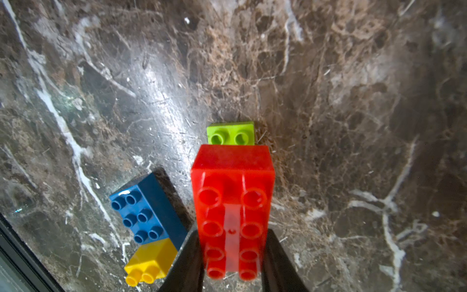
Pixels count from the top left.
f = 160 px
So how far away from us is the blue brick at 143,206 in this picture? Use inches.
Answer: About 5.1 inches.
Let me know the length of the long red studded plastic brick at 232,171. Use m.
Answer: Best guess, 0.064 meters.
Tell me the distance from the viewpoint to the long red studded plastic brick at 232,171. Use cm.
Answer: The depth is 6.2 centimeters.
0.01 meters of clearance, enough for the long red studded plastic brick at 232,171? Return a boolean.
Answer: false
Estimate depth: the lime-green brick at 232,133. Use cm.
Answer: About 10.8 centimeters.
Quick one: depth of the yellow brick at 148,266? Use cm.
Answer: 12.0 centimeters or so.
